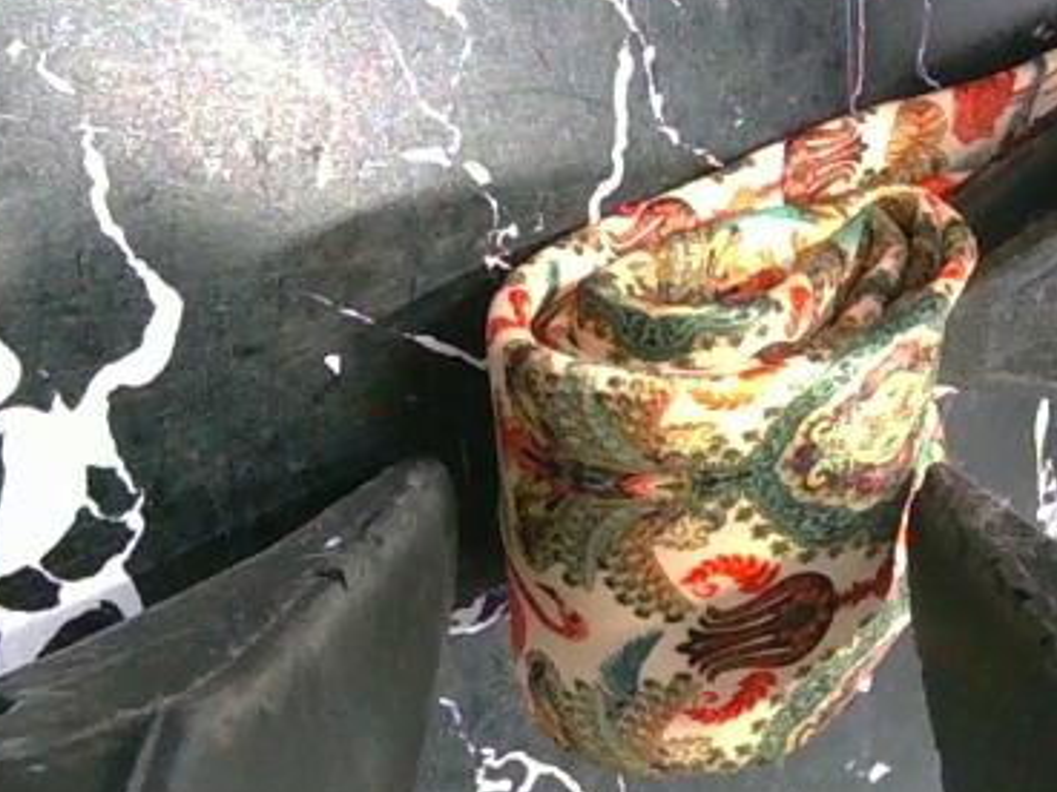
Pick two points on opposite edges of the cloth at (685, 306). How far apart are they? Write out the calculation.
Physical span ≈ 4.8 cm
Endpoints: (545, 249), (933, 409)
Span in pixels = √((933 − 545)² + (409 − 249)²) = 420 px
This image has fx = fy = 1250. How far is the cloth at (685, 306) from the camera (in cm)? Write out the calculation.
Depth = focal length × physical span / span in pixels = 1250 × 4.8 / 420 = 14.3 cm
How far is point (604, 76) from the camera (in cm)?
15.2
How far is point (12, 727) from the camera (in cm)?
6.8
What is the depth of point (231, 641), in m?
0.088
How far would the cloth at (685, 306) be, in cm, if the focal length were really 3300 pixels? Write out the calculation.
Depth = focal length × physical span / span in pixels = 3300 × 4.8 / 420 = 37.7 cm
